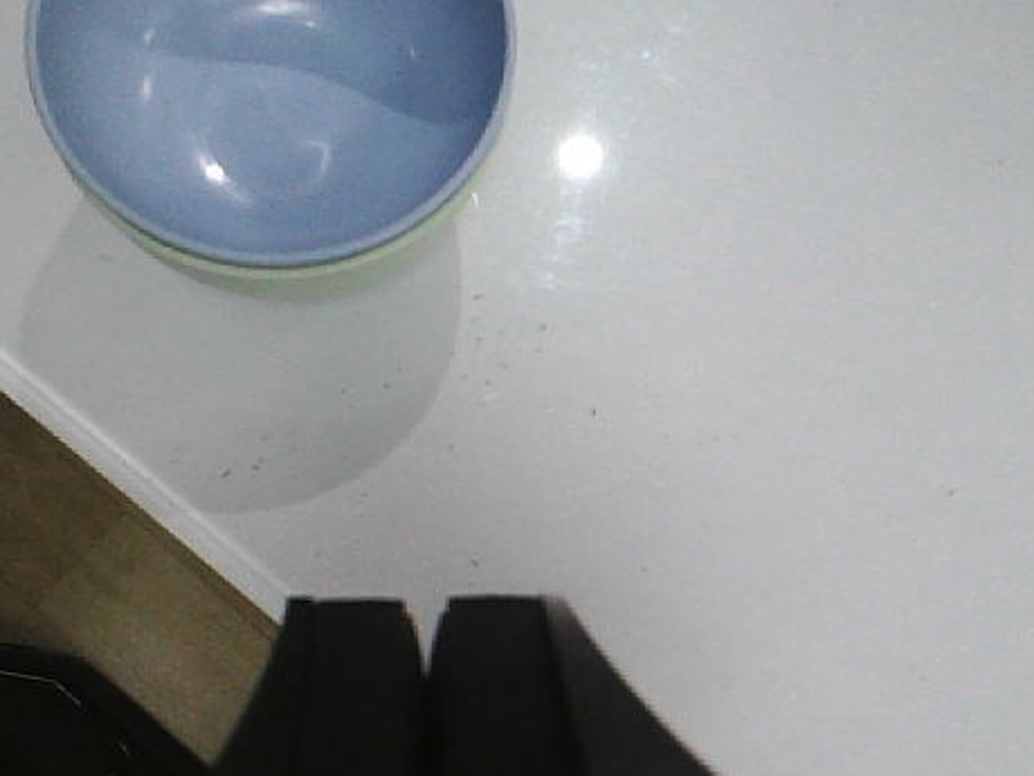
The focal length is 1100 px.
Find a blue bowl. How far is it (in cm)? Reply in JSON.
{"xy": [270, 50], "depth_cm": 36.7}
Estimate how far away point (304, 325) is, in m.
0.361
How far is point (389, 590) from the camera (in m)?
0.333
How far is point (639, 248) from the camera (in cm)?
37.2
